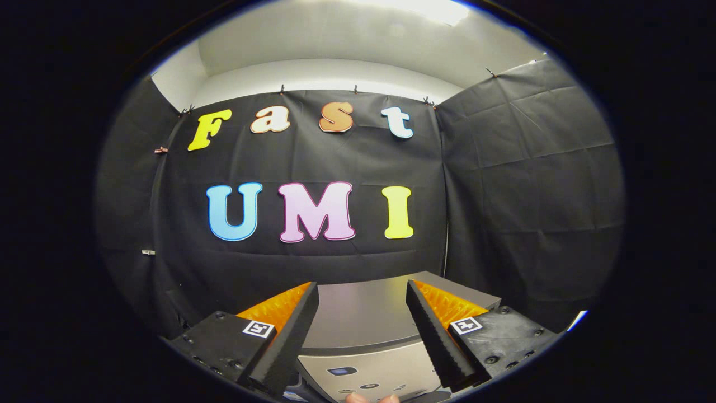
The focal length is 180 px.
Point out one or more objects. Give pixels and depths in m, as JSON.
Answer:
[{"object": "washer", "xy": [363, 313], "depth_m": 0.301}]

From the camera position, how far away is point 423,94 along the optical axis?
1.228 m

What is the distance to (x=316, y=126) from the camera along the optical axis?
92.4cm

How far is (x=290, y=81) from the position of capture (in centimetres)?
98.6

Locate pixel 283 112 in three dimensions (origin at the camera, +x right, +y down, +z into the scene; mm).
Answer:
(-487, -673, 894)

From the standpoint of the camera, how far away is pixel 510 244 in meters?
0.599

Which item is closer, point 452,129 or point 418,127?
point 452,129

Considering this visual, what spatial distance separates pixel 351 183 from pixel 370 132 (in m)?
0.383

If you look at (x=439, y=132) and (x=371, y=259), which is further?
(x=439, y=132)

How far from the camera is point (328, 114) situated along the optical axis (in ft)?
3.130

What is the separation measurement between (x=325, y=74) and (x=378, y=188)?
4.057 feet

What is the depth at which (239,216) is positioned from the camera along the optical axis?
747 millimetres

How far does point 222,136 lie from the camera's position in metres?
0.771

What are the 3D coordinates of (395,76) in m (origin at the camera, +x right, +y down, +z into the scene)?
(0.309, -1.466, 1.305)

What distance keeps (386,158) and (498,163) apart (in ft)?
1.961

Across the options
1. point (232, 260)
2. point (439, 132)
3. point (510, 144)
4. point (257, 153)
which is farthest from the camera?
point (439, 132)

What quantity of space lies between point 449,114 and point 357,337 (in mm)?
1285

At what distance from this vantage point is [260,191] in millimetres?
792
